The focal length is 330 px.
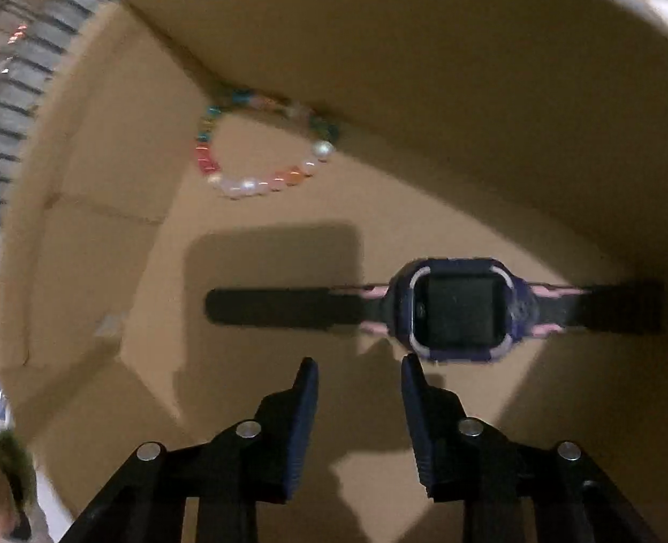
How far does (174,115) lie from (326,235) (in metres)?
0.135

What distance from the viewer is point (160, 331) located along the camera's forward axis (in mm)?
190

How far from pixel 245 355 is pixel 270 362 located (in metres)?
0.015

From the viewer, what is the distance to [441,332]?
0.113 metres

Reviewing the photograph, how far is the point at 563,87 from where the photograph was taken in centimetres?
6.0

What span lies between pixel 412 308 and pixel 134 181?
181 mm

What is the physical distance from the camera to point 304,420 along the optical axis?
88 mm

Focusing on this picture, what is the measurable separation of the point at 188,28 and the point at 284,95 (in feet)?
0.220

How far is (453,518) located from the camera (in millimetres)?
123

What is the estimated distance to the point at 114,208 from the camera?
168mm

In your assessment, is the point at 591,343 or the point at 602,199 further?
the point at 591,343

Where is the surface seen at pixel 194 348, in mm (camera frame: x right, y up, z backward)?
(-83, -44, -179)

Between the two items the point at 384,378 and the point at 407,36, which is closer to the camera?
the point at 407,36

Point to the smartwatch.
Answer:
[454, 309]

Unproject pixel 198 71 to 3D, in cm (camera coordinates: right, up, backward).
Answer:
(-8.7, 12.6, -16.7)

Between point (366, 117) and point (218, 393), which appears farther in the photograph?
point (218, 393)

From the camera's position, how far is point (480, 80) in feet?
0.260

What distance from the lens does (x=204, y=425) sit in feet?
0.575
